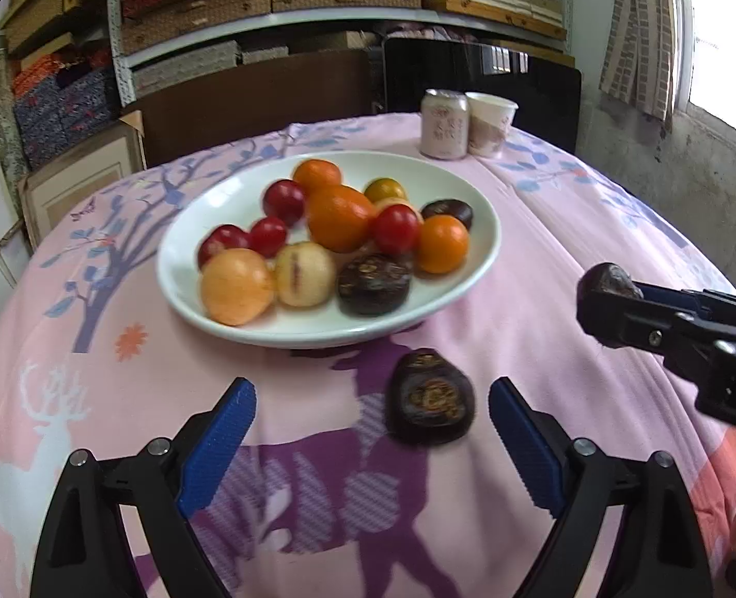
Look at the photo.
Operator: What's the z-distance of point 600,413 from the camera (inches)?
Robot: 5.3 in
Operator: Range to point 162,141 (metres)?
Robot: 0.829 m
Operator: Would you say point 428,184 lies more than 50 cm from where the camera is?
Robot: no
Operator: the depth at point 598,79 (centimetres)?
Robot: 90.8 cm
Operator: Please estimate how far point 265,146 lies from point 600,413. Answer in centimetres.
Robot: 50.9 cm
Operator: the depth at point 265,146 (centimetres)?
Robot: 43.0 cm
